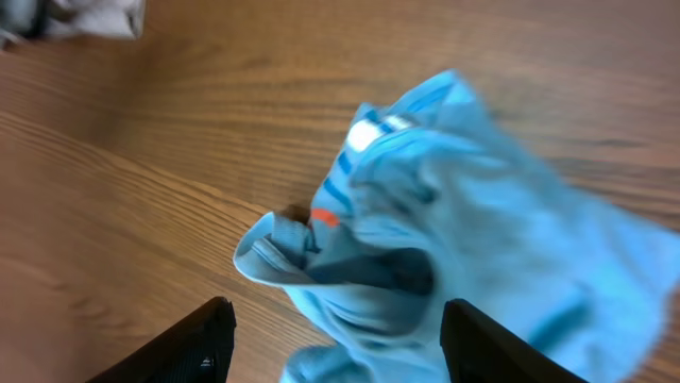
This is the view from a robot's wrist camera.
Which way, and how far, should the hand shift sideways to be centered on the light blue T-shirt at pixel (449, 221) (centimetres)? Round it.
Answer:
6 cm to the right.
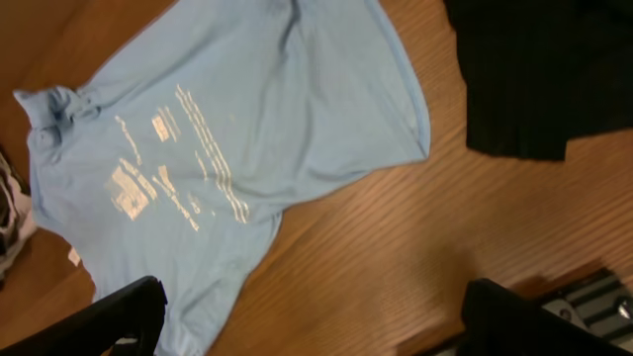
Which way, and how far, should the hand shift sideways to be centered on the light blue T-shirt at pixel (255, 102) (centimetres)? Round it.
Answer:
8 cm to the left.
